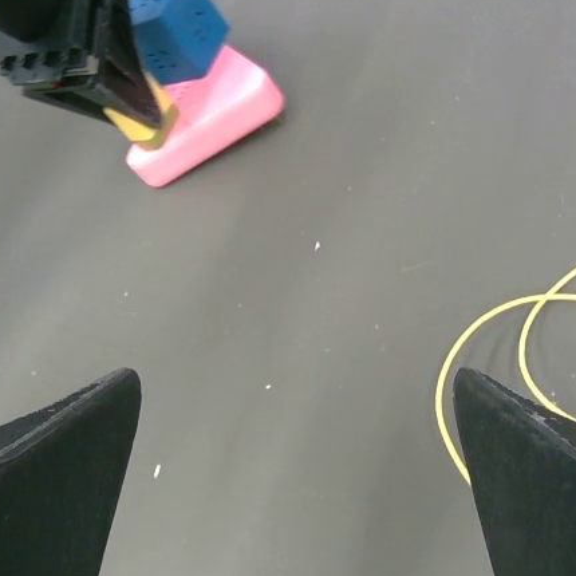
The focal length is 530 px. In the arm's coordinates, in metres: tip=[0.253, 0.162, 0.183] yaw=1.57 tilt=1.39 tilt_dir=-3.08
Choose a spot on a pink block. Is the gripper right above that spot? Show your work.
Pink block: pixel (224, 105)
Where the gripper would land: (389, 485)
Offset right in the image: about -0.100 m
Offset up in the image: about 0.280 m
Image right, in the arm's axes = (cos(yaw), sin(yaw)) = (cos(1.57), sin(1.57)) = (0.001, 1.000)
Image up, in the arm's axes = (-sin(yaw), cos(yaw)) = (-1.000, 0.001)
Move = offset right * image right + offset up * image up = -0.100 * (0.001, 1.000) + 0.280 * (-1.000, 0.001) = (-0.280, -0.100) m
Target = tip + move = (0.253, 0.162) + (-0.280, -0.100) = (-0.027, 0.062) m
Distance to move = sqrt((-0.280)^2 + (-0.100)^2) = 0.297 m
Lined up (within 0.02 m)? 0.297 >= 0.02, so no
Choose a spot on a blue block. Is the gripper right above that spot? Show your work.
Blue block: pixel (180, 28)
Where the gripper would land: (389, 485)
Offset right in the image: about -0.120 m
Offset up in the image: about 0.320 m
Image right, in the arm's axes = (cos(yaw), sin(yaw)) = (cos(1.57), sin(1.57)) = (0.001, 1.000)
Image up, in the arm's axes = (-sin(yaw), cos(yaw)) = (-1.000, 0.001)
Move = offset right * image right + offset up * image up = -0.120 * (0.001, 1.000) + 0.320 * (-1.000, 0.001) = (-0.320, -0.120) m
Target = tip + move = (0.253, 0.162) + (-0.320, -0.120) = (-0.067, 0.042) m
Distance to move = sqrt((-0.320)^2 + (-0.120)^2) = 0.342 m
Lined up (within 0.02 m)? 0.342 >= 0.02, so no
